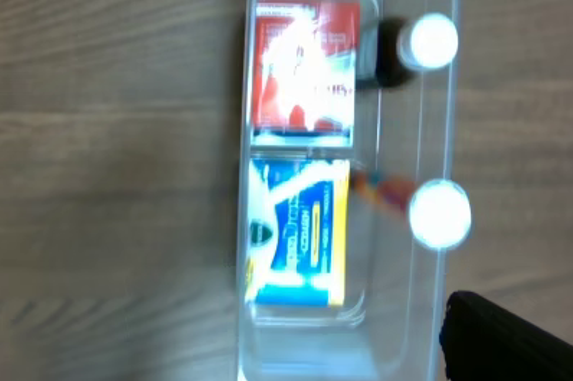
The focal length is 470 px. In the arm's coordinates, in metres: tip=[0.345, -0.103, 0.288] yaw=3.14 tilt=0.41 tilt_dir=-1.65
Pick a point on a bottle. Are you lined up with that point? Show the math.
Bottle: at (406, 48)
Where the gripper would land: (204, 167)
Offset right in the picture ≈ 0.120 m
Offset up in the picture ≈ 0.084 m
Picture right, in the arm's axes = (cos(yaw), sin(yaw)) = (cos(3.14), sin(3.14)) = (-1.000, 0.002)
Picture up, in the arm's axes = (-sin(yaw), cos(yaw)) = (-0.002, -1.000)
Move = offset right × picture right + offset up × picture up = 0.120 × (-1.000, 0.002) + 0.084 × (-0.002, -1.000) = (-0.120, -0.084) m
Target = tip + move = (0.345, -0.103) + (-0.120, -0.084) = (0.225, -0.187) m
Distance to move = √((-0.120)² + (-0.084)²) = 0.146 m
Lined up (within 0.02 m)? 0.146 ≥ 0.02, so no
